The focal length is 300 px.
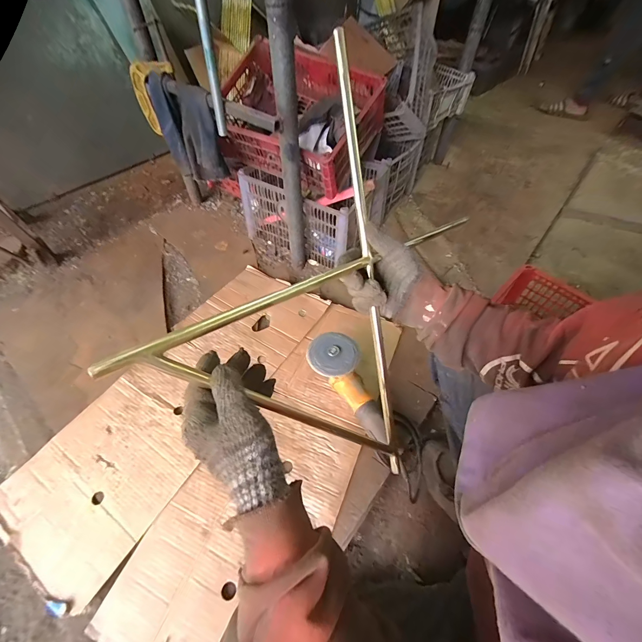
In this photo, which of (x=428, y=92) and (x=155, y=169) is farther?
(x=155, y=169)

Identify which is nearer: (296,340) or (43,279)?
(296,340)

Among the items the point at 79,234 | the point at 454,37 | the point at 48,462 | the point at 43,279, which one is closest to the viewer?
the point at 48,462

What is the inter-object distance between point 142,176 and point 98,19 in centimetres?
52.3

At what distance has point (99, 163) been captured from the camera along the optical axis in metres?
1.301

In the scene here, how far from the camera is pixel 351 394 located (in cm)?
69.9

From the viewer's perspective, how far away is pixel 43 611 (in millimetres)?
544

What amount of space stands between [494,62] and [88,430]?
2.639 meters

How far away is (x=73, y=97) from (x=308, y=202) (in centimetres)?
111.9

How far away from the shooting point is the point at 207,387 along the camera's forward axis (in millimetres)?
326

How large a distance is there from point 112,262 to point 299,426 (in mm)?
844

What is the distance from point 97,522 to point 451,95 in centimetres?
153.0

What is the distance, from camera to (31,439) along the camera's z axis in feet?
2.308

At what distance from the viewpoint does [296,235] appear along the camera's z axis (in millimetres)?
912

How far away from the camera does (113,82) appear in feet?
4.062

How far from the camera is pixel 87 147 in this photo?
1264 millimetres

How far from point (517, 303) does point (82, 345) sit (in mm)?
1192

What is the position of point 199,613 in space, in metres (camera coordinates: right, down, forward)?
(-0.206, 0.495, 0.517)

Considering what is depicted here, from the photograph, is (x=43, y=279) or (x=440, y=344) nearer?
(x=440, y=344)

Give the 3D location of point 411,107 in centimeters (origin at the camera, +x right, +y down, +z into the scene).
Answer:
(26.6, -62.4, 89.3)

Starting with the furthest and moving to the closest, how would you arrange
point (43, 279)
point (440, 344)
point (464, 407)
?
point (43, 279) > point (464, 407) > point (440, 344)

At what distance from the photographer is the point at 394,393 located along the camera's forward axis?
2.513 feet

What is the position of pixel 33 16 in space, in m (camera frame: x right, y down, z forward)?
(-0.999, -1.057, 1.059)
